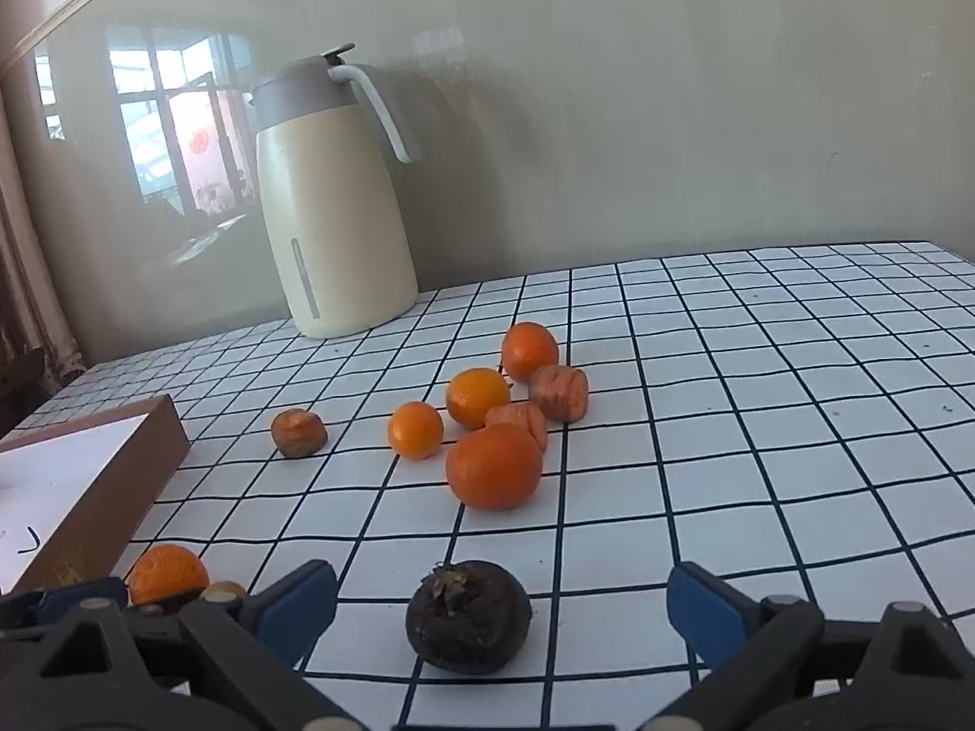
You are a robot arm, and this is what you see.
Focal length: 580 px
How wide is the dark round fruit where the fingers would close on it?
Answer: Approximately 4.1 cm.
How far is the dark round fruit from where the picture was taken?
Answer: Estimated at 18.0 cm.
